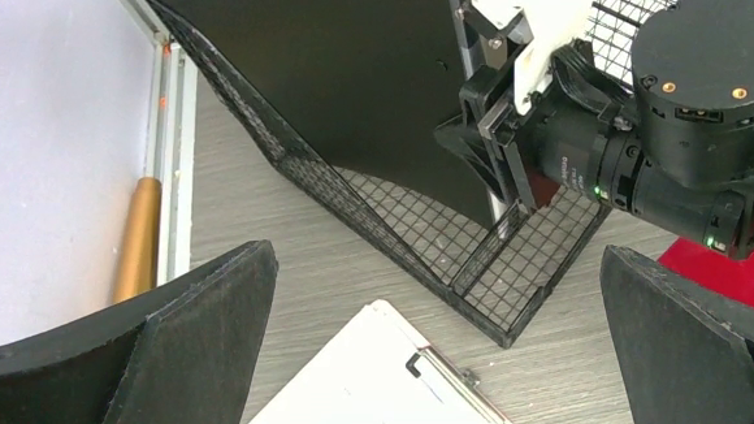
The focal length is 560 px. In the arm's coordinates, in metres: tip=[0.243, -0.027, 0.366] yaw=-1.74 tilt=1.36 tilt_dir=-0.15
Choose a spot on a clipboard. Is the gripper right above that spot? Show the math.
Clipboard: pixel (378, 423)
Spot straight below the gripper: (483, 406)
Error right in the image ≈ -0.086 m
Error up in the image ≈ -0.012 m
Image right, in the arm's axes = (cos(yaw), sin(yaw)) = (cos(-1.74), sin(-1.74)) = (-0.168, -0.986)
Image up, in the arm's axes = (-sin(yaw), cos(yaw)) = (0.986, -0.168)
Move = error right * image right + error up * image up = -0.086 * (-0.168, -0.986) + (-0.012) * (0.986, -0.168) = (0.003, 0.087) m
Target = tip + move = (0.243, -0.027) + (0.003, 0.087) = (0.246, 0.060) m
Distance to move = sqrt(0.003^2 + 0.087^2) = 0.087 m
Lined up (within 0.02 m)? 0.087 >= 0.02, so no
